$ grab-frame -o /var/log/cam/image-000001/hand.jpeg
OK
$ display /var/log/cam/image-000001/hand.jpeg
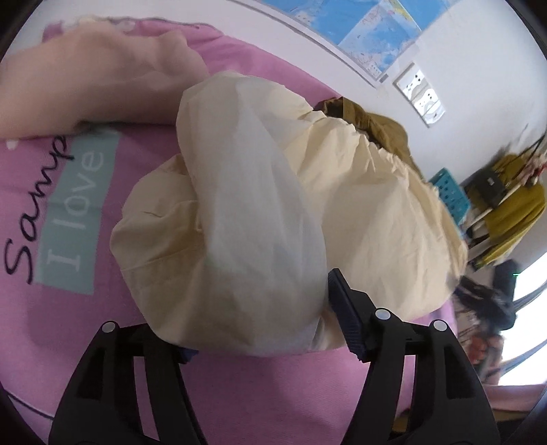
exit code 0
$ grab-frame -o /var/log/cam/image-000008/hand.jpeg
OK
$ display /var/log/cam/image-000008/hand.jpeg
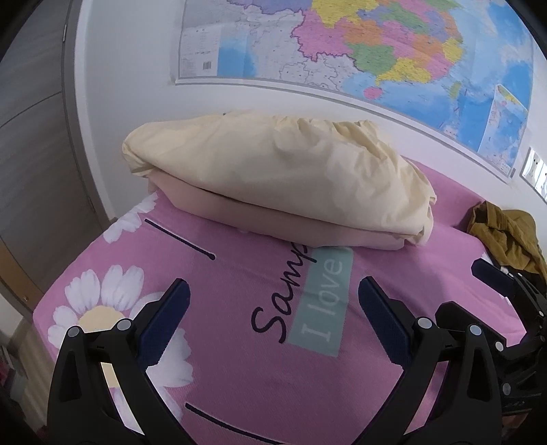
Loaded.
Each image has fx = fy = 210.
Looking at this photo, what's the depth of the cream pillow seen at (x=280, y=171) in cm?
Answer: 24.5 cm
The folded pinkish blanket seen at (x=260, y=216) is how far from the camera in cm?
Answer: 25.6 cm
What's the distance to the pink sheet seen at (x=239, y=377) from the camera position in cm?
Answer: 15.2 cm
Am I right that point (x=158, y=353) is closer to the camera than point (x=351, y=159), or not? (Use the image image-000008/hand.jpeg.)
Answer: yes
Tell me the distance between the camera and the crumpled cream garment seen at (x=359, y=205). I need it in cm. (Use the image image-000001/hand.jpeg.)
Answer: 14.4 cm
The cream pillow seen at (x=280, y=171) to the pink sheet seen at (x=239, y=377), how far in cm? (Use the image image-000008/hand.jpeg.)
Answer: 22.5 cm
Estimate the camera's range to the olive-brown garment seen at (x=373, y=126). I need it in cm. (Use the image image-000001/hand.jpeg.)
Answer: 36.4 cm
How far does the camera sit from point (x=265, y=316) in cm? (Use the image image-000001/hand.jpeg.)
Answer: 7.6 cm
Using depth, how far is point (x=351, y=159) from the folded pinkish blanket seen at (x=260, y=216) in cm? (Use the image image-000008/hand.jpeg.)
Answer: 13.5 cm
